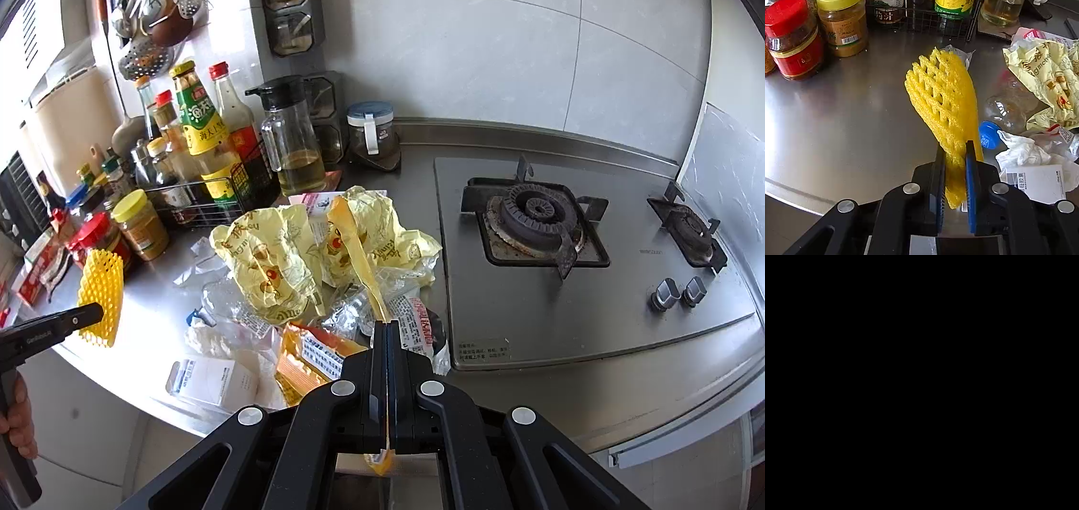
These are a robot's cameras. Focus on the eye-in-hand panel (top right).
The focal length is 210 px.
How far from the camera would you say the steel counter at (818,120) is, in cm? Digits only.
26.5

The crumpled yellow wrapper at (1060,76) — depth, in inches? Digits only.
8.6

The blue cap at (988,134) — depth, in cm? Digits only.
22.4

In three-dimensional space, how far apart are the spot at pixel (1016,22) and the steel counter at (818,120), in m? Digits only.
0.421

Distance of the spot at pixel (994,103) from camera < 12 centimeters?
No

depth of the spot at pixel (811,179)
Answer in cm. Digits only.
23.1

